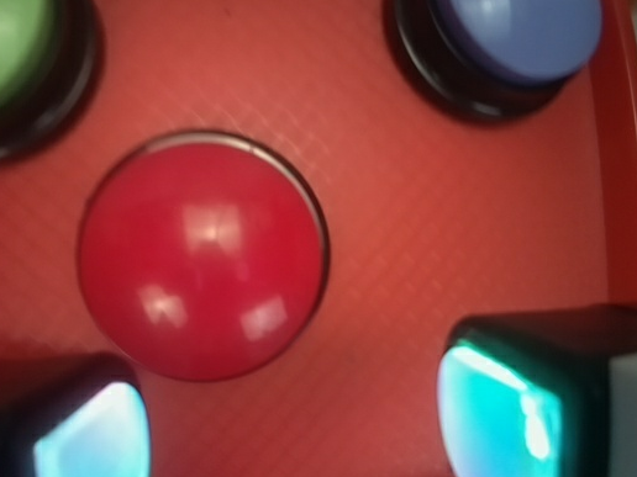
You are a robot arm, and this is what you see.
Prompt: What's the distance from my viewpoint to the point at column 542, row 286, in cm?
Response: about 18.0 cm

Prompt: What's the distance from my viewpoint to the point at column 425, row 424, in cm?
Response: about 16.7 cm

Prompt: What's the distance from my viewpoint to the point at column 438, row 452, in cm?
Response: about 16.9 cm

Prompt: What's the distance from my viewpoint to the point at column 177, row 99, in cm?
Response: about 14.3 cm

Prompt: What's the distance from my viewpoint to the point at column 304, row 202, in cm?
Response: about 12.5 cm

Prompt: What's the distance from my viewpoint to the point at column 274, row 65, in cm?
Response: about 15.1 cm

